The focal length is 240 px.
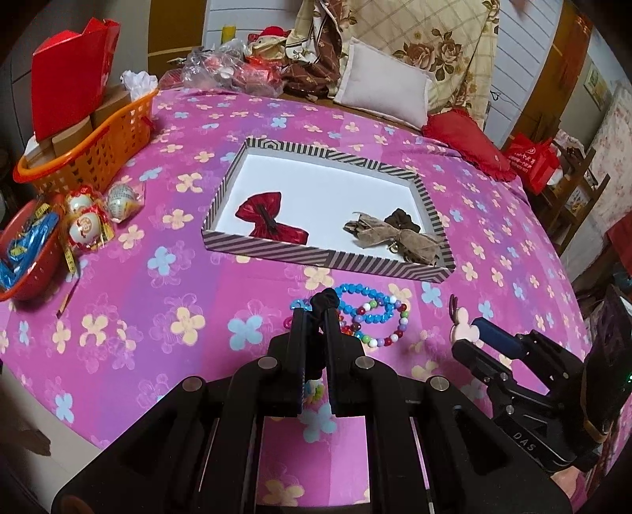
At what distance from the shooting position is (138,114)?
1.014 ft

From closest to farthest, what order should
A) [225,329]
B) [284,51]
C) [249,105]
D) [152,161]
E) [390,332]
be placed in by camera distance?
[225,329] → [390,332] → [152,161] → [249,105] → [284,51]

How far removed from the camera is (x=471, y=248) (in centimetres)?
39.1

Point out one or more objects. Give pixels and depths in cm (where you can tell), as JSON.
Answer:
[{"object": "red satin bow", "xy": [271, 222], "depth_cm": 29.0}, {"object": "striped tray", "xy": [328, 257], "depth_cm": 27.5}, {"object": "tan burlap bow", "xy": [395, 235], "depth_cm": 31.2}, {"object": "orange basket", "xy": [91, 150]}]

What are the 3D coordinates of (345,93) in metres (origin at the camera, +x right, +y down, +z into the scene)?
(0.126, -0.644, 0.791)

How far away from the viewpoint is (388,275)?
0.998ft

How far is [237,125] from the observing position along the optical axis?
1.581 feet

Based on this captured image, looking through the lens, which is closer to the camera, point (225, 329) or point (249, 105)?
point (225, 329)

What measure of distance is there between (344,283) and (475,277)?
0.817 feet

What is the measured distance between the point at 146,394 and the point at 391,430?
231 millimetres

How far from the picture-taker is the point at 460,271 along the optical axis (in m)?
0.346

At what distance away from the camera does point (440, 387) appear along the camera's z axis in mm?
62

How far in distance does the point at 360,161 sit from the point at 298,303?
289 millimetres

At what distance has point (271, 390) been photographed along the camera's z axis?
0.229ft

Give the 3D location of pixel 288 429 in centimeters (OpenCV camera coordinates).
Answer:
(-2.2, 15.5, 18.2)

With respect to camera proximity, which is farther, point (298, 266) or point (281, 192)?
point (281, 192)

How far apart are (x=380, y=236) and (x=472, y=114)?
1.092 m

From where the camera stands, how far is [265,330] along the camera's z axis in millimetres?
236
